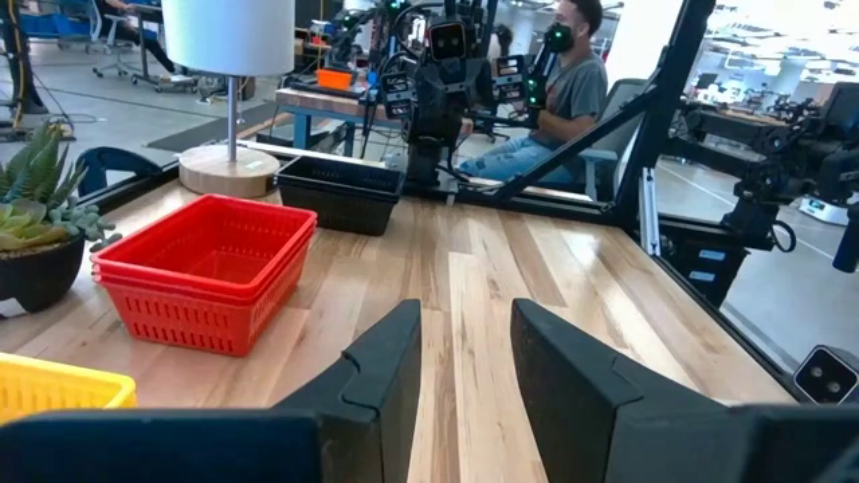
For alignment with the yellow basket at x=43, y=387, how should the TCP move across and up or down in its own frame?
left: 0.191 m / down: 0.075 m
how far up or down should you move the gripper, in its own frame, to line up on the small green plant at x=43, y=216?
down: 0.034 m
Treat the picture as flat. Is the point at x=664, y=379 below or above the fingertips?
below
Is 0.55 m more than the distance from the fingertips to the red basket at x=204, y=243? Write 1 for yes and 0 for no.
1
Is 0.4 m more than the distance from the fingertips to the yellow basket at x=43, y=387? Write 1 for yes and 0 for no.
1
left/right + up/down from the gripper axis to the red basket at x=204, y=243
left: 0.237 m / down: 0.089 m
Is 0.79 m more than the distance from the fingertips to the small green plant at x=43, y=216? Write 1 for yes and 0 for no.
1
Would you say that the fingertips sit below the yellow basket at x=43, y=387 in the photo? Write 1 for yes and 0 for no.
0
